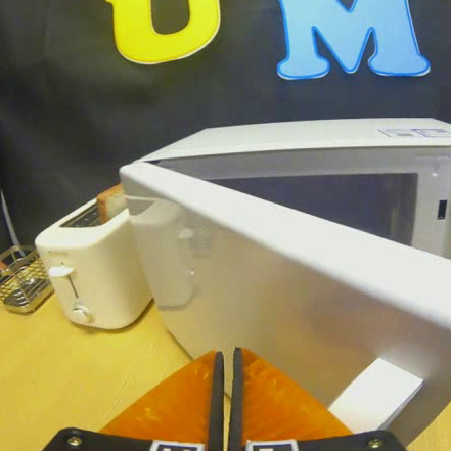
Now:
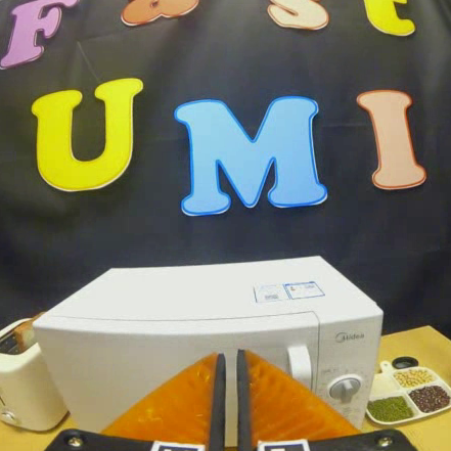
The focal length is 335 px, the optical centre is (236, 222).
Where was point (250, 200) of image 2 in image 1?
[350, 66]
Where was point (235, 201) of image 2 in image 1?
[335, 66]
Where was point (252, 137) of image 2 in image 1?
[347, 7]
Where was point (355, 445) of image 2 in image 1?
on the gripper
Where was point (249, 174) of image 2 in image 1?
[347, 41]
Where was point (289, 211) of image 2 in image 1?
[392, 80]
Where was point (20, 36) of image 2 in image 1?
out of view
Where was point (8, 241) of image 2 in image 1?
[87, 128]
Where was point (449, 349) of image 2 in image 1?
out of view
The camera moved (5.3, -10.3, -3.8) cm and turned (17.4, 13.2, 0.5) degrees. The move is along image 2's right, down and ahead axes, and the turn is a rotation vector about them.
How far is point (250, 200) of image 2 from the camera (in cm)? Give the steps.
Same point in image 1: (350, 66)
Lens distortion: too large to triangulate
Estimated depth ≈ 76.2 cm
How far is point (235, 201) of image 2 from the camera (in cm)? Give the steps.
Same point in image 1: (335, 66)
Lens distortion: too large to triangulate
Estimated depth ≈ 76.5 cm
